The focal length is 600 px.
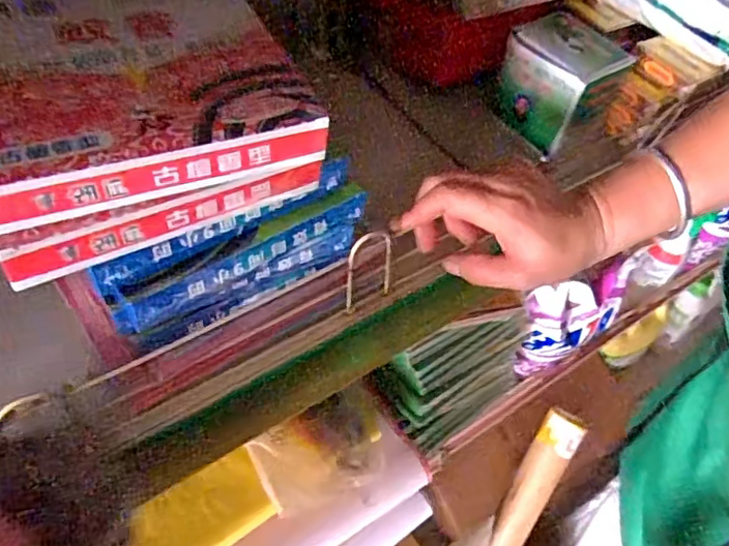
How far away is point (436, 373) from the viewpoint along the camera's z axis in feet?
2.02

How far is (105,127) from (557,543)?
103.2cm

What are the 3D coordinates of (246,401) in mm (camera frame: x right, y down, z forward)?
(-72, 78, 369)

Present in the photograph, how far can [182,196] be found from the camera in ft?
0.84

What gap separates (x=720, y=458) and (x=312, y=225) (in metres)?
0.39

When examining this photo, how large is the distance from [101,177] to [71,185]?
11 millimetres

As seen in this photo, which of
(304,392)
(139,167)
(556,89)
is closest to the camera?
(139,167)

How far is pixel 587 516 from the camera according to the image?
0.91 metres

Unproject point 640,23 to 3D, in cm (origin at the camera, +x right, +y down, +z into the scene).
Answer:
(25.0, -22.6, 54.2)

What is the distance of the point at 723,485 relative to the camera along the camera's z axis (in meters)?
0.46

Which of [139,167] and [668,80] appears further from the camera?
[668,80]

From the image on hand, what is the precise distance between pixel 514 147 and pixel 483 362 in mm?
245

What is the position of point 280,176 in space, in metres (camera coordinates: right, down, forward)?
(-0.039, -0.045, 0.278)

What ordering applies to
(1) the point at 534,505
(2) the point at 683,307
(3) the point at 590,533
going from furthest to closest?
(2) the point at 683,307, (3) the point at 590,533, (1) the point at 534,505

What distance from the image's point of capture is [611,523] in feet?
2.75

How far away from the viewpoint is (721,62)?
0.50 metres

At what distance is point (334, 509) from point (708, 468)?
0.32 metres

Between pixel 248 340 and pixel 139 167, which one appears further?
pixel 248 340

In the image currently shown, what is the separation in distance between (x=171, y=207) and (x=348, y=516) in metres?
0.40

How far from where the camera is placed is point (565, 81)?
18.78 inches

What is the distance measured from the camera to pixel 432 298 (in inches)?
16.62

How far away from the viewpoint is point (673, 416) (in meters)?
0.55

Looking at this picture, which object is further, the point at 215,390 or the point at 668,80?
the point at 668,80
